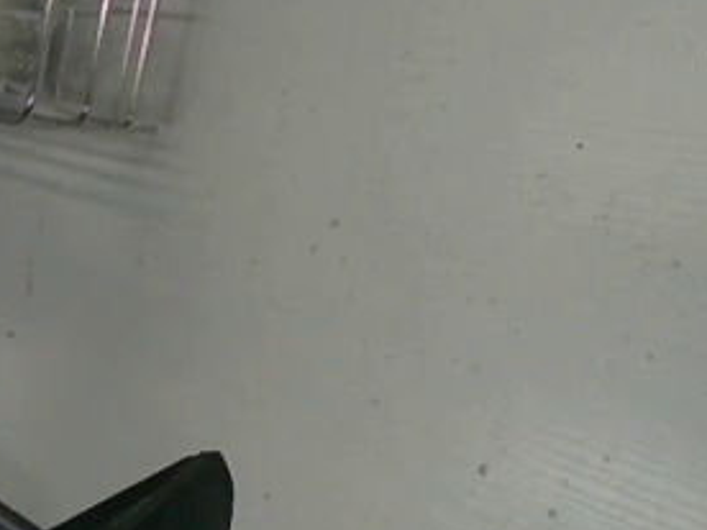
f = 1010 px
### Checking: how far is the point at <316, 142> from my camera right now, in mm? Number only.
432

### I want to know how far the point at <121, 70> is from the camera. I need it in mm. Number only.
542

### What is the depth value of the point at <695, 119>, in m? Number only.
0.308

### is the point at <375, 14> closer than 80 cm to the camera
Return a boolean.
True

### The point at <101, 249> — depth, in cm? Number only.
53.7

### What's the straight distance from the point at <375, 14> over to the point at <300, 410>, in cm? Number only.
16.4

